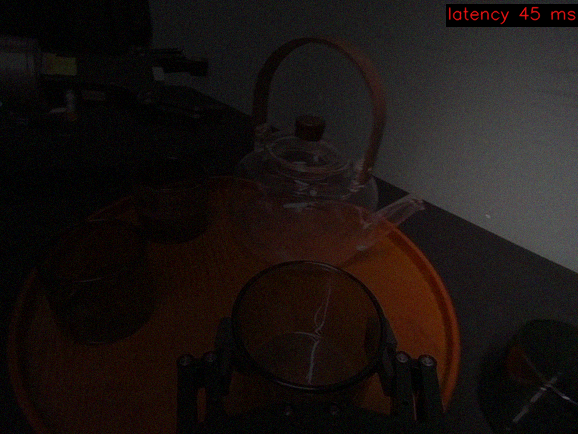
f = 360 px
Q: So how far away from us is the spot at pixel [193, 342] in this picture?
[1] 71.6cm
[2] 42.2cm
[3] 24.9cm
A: [3] 24.9cm
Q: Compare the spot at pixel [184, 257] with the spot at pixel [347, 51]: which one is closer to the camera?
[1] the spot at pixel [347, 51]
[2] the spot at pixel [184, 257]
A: [1] the spot at pixel [347, 51]
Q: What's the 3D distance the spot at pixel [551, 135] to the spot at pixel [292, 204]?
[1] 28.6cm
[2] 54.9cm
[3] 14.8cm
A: [1] 28.6cm
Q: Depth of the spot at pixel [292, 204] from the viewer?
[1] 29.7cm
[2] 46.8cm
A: [1] 29.7cm
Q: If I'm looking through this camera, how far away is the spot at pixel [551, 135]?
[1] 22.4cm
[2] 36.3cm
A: [2] 36.3cm
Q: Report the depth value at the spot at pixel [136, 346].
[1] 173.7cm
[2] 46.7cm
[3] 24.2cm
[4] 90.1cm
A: [3] 24.2cm
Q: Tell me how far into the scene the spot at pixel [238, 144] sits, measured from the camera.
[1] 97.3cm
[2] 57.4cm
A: [2] 57.4cm
